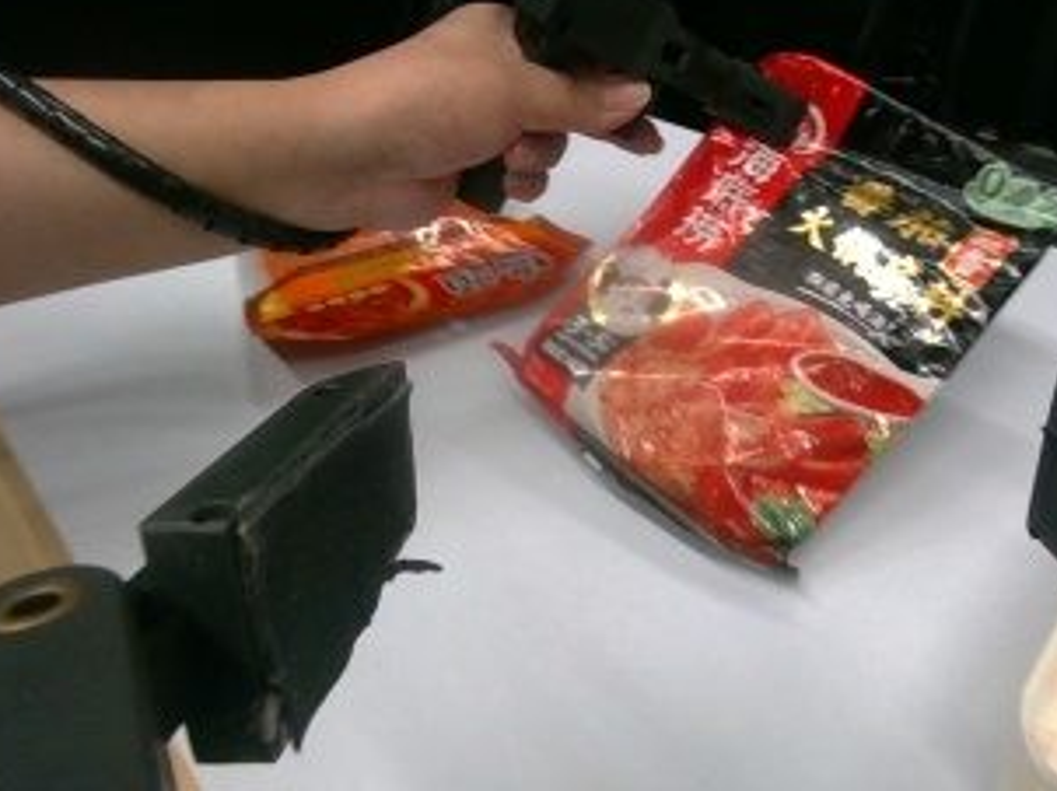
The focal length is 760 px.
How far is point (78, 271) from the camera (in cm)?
28.8
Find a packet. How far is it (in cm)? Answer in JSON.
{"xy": [736, 362], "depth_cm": 30.8}
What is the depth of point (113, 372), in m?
0.389
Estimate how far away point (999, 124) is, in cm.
214.5
